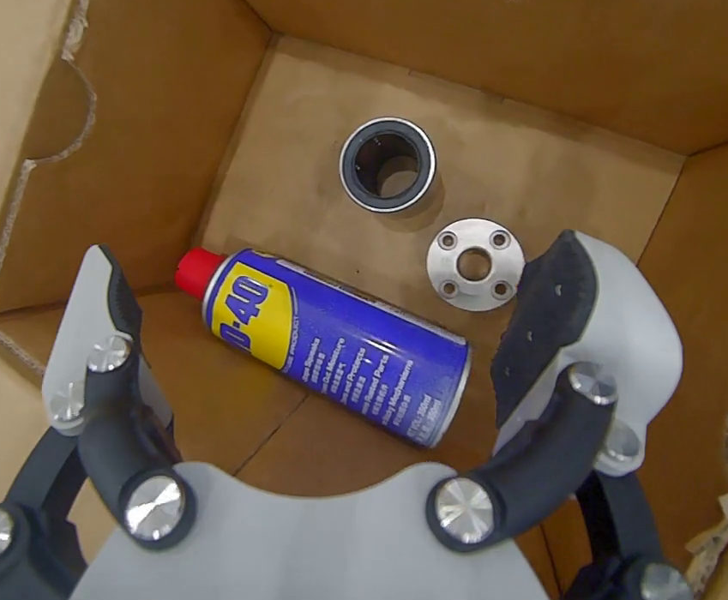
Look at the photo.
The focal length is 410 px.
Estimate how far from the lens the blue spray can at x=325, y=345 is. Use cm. 23.6 cm or so.
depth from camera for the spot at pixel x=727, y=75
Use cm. Its depth is about 14.3 cm.
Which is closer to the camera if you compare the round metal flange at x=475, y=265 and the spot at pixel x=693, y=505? That's the spot at pixel x=693, y=505.
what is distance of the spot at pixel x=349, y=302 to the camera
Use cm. About 24.4 cm from the camera.
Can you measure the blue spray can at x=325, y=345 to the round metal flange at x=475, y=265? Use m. Roughly 0.104 m.
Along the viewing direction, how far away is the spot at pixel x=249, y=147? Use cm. 29.5 cm.
